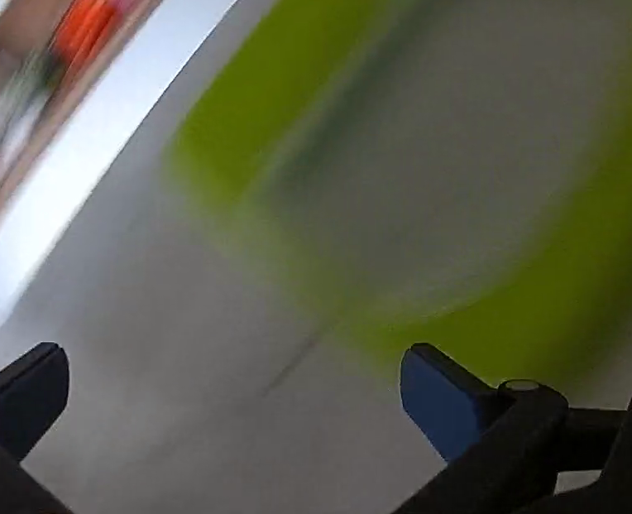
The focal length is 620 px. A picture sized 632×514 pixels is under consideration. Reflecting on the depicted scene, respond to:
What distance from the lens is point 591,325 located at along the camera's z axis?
187mm

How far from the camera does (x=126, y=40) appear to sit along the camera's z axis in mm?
1500

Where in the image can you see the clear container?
(470, 130)

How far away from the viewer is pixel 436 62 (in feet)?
0.98

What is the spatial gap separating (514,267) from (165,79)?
5.034 feet

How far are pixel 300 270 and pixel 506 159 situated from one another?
11.6 cm

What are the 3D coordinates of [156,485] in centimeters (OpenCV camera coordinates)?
(-8.0, 12.1, 30.1)

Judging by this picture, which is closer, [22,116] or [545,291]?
[545,291]

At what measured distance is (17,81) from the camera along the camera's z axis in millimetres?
1621

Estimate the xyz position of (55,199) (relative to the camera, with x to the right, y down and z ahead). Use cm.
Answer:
(-71.6, -15.5, 159.8)

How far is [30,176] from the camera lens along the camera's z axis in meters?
1.54

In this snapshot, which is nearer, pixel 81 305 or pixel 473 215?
pixel 473 215

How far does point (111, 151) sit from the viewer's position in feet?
5.31

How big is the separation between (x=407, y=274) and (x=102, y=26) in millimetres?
1579

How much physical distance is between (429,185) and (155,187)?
28.6cm

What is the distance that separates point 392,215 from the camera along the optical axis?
276 mm

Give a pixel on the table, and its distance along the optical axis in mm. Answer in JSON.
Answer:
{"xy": [147, 312], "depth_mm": 394}

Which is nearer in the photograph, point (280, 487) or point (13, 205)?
point (280, 487)

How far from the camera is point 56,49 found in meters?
1.59
